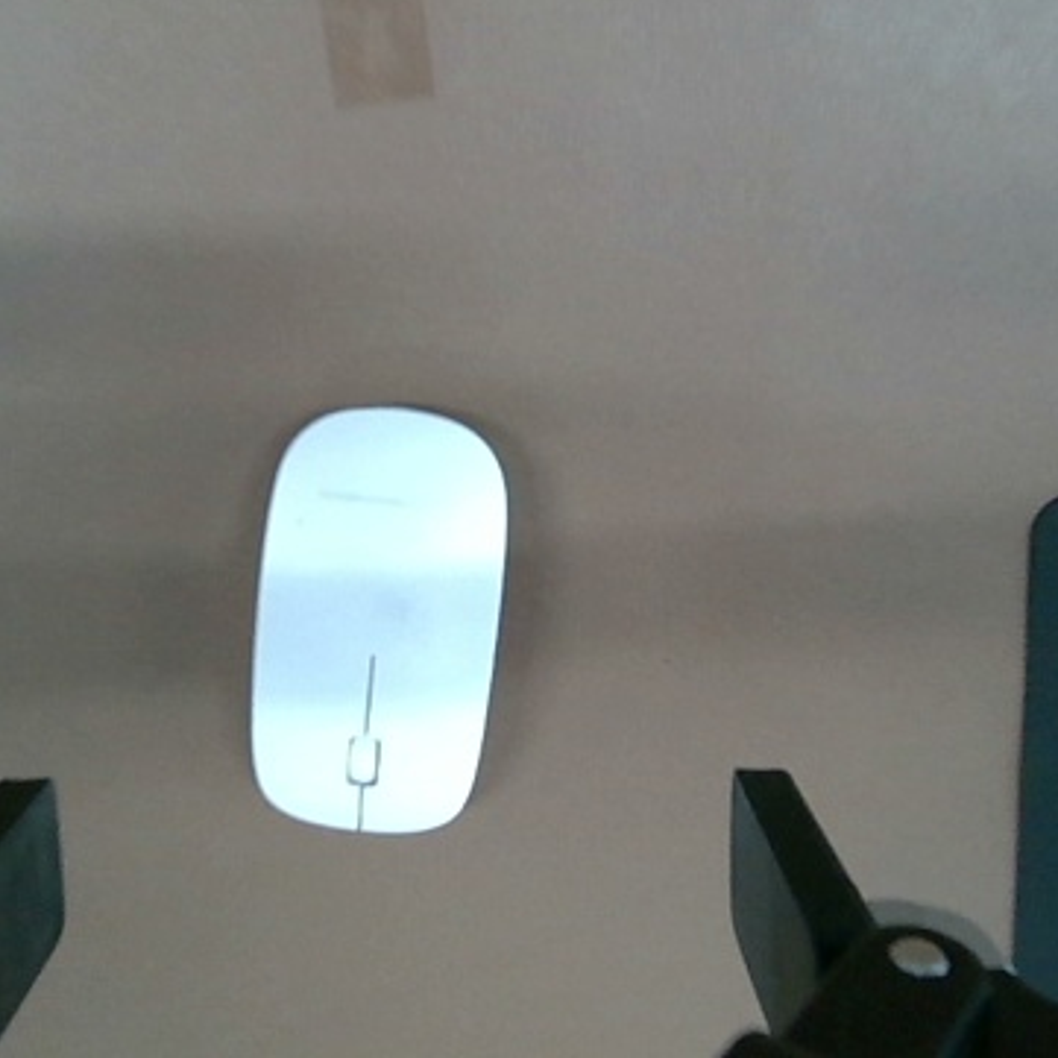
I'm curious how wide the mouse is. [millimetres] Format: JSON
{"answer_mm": 62}
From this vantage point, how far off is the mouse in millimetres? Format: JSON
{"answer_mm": 285}
